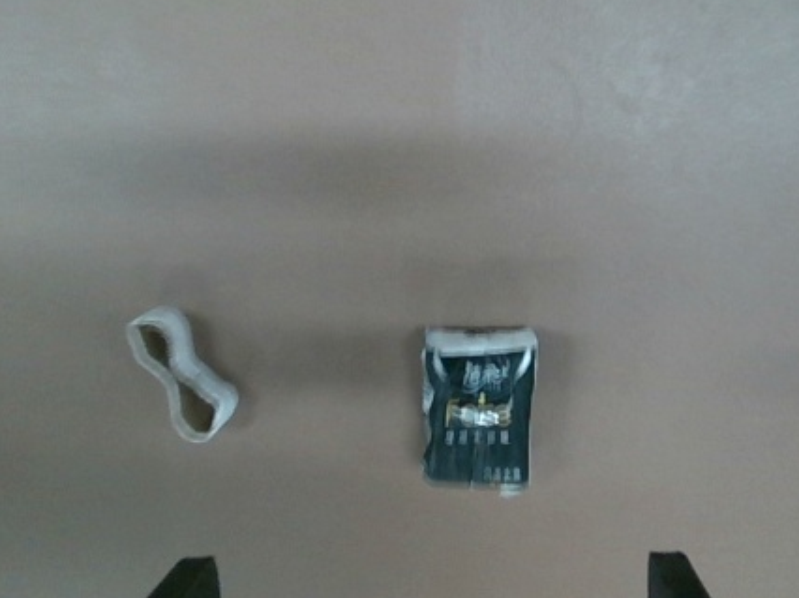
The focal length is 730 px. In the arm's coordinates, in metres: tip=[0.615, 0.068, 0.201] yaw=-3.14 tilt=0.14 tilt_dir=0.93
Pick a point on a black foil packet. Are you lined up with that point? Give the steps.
Black foil packet: pixel (481, 370)
Where the gripper would land: (490, 334)
Offset right in the image ≈ -0.004 m
Offset up in the image ≈ -0.016 m
Image right, in the arm's axes = (cos(yaw), sin(yaw)) = (cos(-3.14), sin(-3.14)) = (-1.000, -0.002)
Image up, in the arm's axes = (-sin(yaw), cos(yaw)) = (0.002, -1.000)
Move = offset right · image right + offset up · image up = -0.004 · (-1.000, -0.002) + (-0.016) · (0.002, -1.000) = (0.004, 0.016) m
Goal = tip + move = (0.615, 0.068) + (0.004, 0.016) = (0.619, 0.084) m
Length of the move = √(0.004² + 0.016²) = 0.016 m
Lined up (within 0.02 m)? 0.016 < 0.02, so yes
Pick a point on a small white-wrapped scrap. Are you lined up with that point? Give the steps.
Small white-wrapped scrap: pixel (201, 398)
Where the gripper would land: (490, 334)
Offset right in the image ≈ -0.151 m
Offset up in the image ≈ -0.038 m
Image right, in the arm's axes = (cos(yaw), sin(yaw)) = (cos(-3.14), sin(-3.14)) = (-1.000, -0.002)
Image up, in the arm's axes = (-sin(yaw), cos(yaw)) = (0.002, -1.000)
Move = offset right · image right + offset up · image up = -0.151 · (-1.000, -0.002) + (-0.038) · (0.002, -1.000) = (0.151, 0.038) m
Goal = tip + move = (0.615, 0.068) + (0.151, 0.038) = (0.766, 0.106) m
Length of the move = √(0.151² + 0.038²) = 0.156 m
Lined up (within 0.02 m)? 0.156 ≥ 0.02, so no
